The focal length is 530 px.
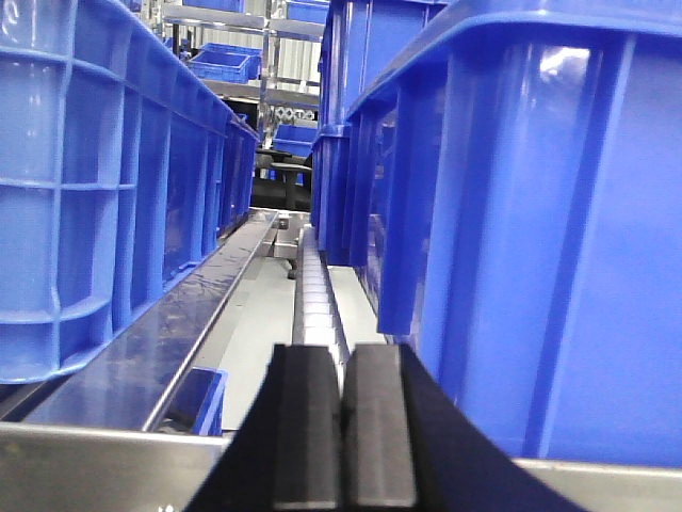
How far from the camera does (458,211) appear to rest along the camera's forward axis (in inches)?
8.20

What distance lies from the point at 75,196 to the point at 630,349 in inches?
9.35

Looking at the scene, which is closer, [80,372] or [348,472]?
[348,472]

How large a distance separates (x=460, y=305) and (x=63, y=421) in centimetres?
15.2

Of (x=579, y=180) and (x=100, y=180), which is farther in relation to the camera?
(x=100, y=180)

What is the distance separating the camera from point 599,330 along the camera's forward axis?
19.3 centimetres

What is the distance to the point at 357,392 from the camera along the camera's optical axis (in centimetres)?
9.5

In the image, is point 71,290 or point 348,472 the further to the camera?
point 71,290

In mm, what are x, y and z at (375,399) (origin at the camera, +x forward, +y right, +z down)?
(93, 7, 28)

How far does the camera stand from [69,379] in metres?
0.242

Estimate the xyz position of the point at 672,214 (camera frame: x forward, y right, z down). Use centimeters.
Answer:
(18.7, 11.9, -0.9)

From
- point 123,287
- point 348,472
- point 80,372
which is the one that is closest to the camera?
point 348,472

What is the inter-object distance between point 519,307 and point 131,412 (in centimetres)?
14.7

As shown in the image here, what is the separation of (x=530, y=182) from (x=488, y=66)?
0.045 m

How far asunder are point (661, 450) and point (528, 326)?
3.06 inches

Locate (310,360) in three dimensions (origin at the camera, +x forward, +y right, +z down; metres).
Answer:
(0.105, -0.005, 0.024)

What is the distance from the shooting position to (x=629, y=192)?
0.603ft

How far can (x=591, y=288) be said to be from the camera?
0.621 feet

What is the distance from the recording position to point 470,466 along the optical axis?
0.075 meters

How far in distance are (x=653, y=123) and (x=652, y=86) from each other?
0.039 feet

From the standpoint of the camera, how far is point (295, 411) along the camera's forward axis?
0.291 feet

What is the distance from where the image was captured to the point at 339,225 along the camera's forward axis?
645mm

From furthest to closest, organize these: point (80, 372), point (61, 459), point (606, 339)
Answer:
point (80, 372) > point (606, 339) > point (61, 459)
